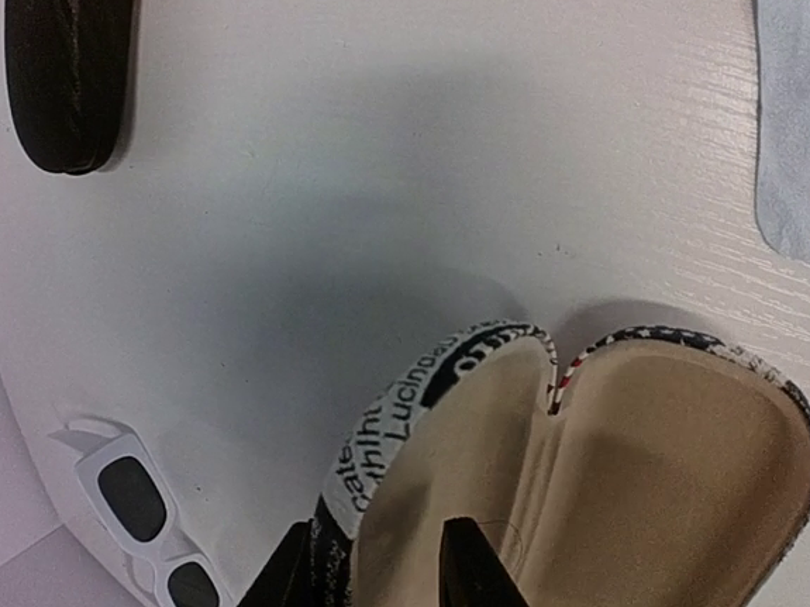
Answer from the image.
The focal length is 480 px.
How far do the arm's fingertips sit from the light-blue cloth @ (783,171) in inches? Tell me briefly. 4.5 inches.
